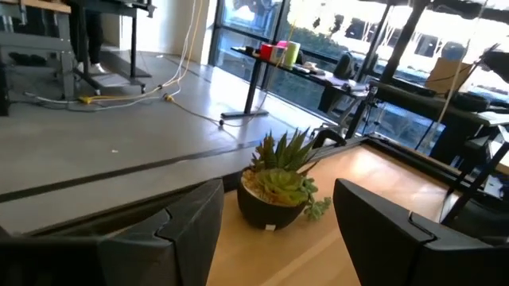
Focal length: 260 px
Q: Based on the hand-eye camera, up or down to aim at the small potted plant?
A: down
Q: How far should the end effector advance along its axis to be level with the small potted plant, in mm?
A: ~182 mm
